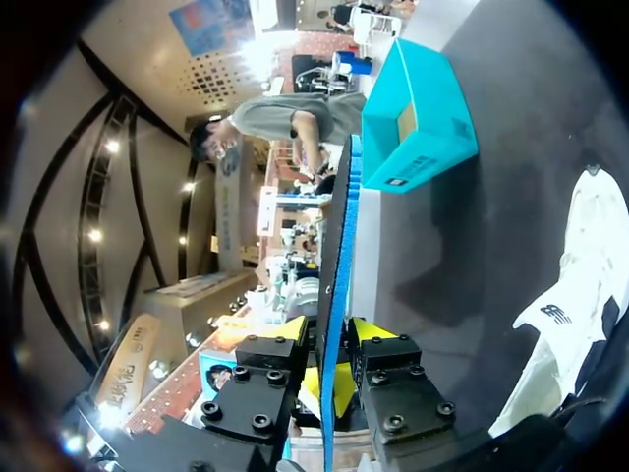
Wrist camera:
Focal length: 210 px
> Of pixel (354,268) and pixel (280,160), which one is farther from the camera?
pixel (280,160)
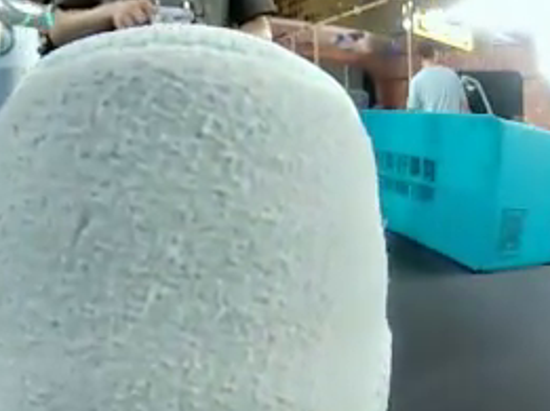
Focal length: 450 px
> Of pixel (449,319) and pixel (393,272), which one is farther from the camera?
pixel (393,272)
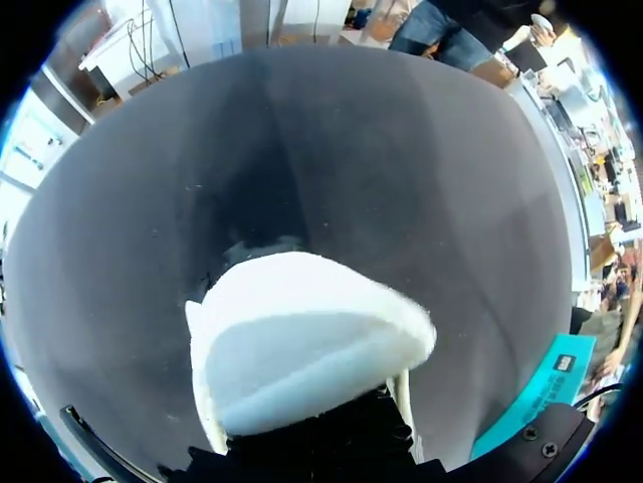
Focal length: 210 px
> Of pixel (318,232) and pixel (469,234), which one is farther from the camera?
pixel (469,234)
